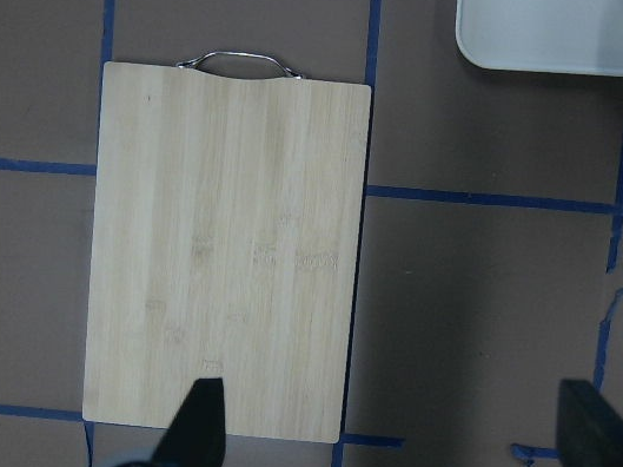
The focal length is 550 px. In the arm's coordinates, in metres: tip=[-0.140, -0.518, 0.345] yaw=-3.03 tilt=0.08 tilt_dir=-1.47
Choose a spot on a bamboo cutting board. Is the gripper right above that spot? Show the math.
Bamboo cutting board: pixel (231, 178)
Where the gripper would land: (360, 252)
Gap right in the picture ≈ -0.116 m
Gap up in the picture ≈ 0.071 m
Picture right, in the arm's axes = (cos(yaw), sin(yaw)) = (cos(-3.03), sin(-3.03)) = (-0.994, -0.111)
Picture up, in the arm's axes = (-sin(yaw), cos(yaw)) = (0.111, -0.994)
Move = gap right × picture right + gap up × picture up = -0.116 × (-0.994, -0.111) + 0.071 × (0.111, -0.994) = (0.123, -0.058) m
New position = tip + move = (-0.140, -0.518) + (0.123, -0.058) = (-0.017, -0.576) m
Distance to move = √(0.123² + (-0.058)²) = 0.136 m
Lined up (within 0.02 m)? 0.136 ≥ 0.02, so no
